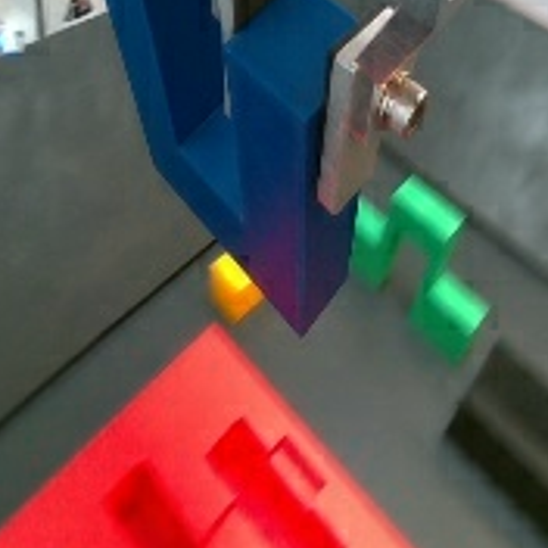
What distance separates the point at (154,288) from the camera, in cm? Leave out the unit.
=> 49.3
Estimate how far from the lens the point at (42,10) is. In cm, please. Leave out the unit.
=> 54.1
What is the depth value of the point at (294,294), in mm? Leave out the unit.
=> 181
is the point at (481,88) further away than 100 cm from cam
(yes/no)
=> No.
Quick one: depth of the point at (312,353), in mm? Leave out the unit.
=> 484
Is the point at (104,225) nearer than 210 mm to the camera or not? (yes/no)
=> No.
